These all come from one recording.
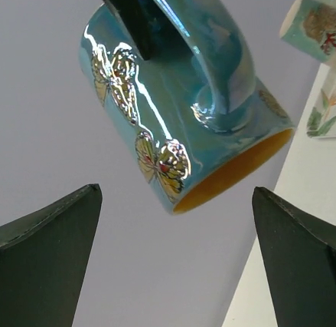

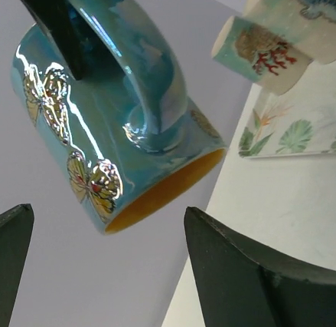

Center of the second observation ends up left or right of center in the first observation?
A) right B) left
A
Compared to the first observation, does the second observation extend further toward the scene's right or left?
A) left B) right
B
